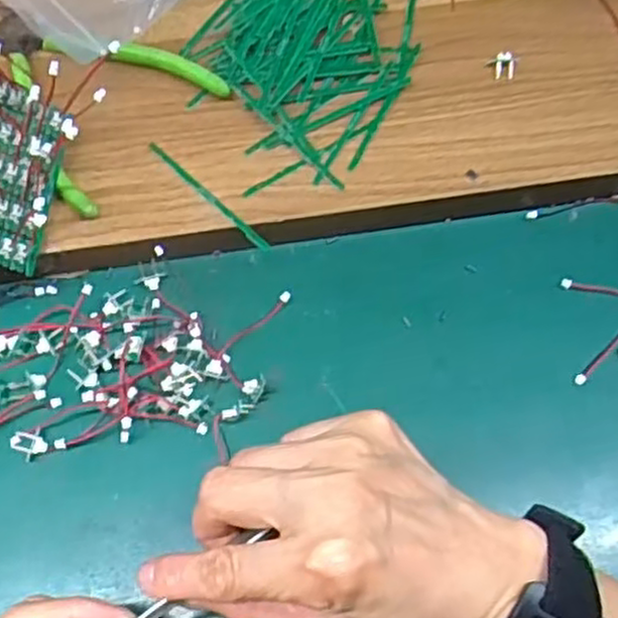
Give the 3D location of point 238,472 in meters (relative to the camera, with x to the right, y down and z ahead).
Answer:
(-0.025, 0.058, 0.269)

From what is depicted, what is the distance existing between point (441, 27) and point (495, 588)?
0.306 m

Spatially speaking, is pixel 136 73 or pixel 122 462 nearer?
pixel 122 462

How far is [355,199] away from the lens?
1.294 feet

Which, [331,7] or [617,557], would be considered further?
[331,7]

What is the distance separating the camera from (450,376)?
1.273 ft

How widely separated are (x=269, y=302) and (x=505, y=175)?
13.9 centimetres

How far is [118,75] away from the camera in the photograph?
0.423 meters

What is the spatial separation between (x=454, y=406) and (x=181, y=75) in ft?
0.749

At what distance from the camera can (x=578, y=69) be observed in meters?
0.429

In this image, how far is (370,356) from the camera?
393 millimetres

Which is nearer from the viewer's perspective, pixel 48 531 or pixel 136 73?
pixel 48 531

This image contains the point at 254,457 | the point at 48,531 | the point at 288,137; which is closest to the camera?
the point at 254,457

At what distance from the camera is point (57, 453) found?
0.363m

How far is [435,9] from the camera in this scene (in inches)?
17.48

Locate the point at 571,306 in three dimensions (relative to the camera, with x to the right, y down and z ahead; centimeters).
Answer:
(13.7, -0.1, 40.3)

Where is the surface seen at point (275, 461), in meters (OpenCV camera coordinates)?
(-0.012, 0.056, 0.277)

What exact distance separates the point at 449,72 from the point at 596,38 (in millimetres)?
86

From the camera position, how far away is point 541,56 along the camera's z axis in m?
0.430

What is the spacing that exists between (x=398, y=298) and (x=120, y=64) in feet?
0.660

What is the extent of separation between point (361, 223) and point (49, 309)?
166mm

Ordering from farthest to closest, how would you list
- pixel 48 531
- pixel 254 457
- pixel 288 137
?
pixel 288 137 → pixel 48 531 → pixel 254 457

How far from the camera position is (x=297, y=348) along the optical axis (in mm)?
390
